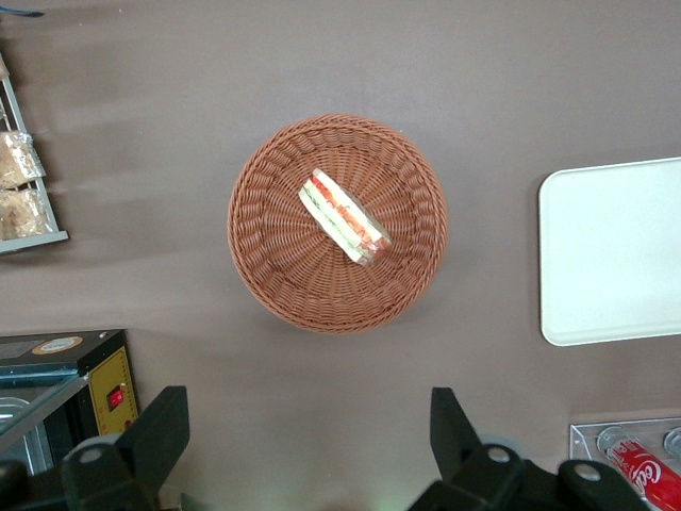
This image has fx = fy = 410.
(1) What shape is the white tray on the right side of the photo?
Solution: Rectangle with rounded corners
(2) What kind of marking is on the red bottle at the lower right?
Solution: It has white, flowing script lettering on its red label.
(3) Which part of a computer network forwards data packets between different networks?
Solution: A router
(4) Of the two, the basket seen at (266, 266) and the sandwich seen at (343, 217), which is closest to the camera?
Solution: the sandwich
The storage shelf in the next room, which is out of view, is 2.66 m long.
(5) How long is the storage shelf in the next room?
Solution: The storage shelf in the next room is 2.66 m long.
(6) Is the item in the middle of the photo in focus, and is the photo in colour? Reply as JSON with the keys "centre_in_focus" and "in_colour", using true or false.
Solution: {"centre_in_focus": true, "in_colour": true}
